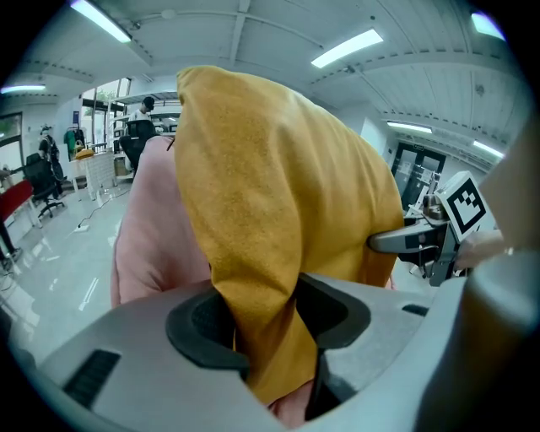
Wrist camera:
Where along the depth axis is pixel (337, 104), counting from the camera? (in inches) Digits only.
105.8
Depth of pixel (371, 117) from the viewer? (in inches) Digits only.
90.6
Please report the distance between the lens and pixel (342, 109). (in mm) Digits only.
2708
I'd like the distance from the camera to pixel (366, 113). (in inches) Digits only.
87.2
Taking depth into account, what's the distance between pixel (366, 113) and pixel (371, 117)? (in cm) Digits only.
25.8
